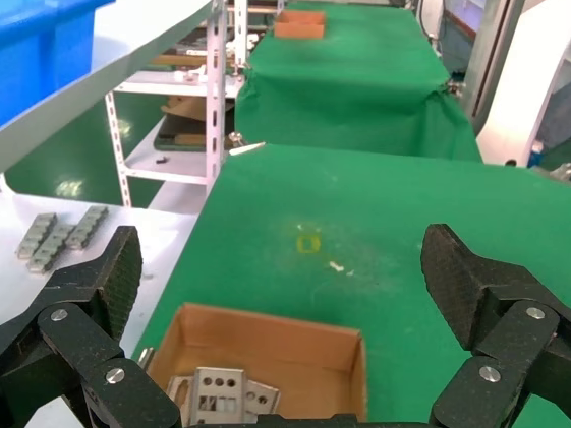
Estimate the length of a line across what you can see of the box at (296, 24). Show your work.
True size ≈ 17.8 cm
Endpoints: (275, 24), (325, 24)
Size in pixels = 325 − 275 = 50 px
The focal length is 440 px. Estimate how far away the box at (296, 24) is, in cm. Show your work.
Depth = focal length × true size ÷ size in pixels = 440 × 17.8 ÷ 50 = 156.6 cm
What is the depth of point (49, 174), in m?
2.269
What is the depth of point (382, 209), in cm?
66.9
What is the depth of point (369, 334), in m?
0.476
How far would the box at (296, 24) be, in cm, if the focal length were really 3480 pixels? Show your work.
Depth = focal length × true size ÷ size in pixels = 3480 × 17.8 ÷ 50 = 1238.9 cm
